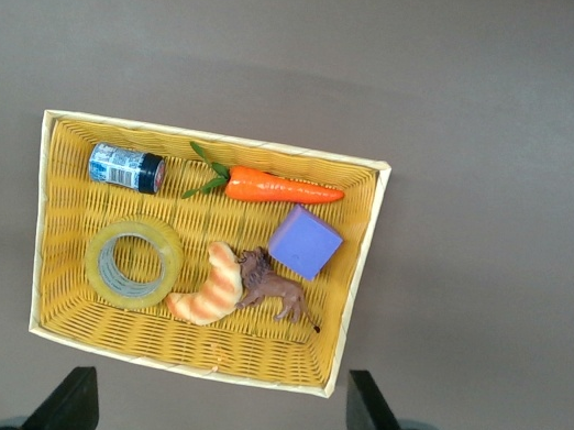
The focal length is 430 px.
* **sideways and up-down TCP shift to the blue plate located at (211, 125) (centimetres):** not in the image
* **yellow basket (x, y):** (219, 141)
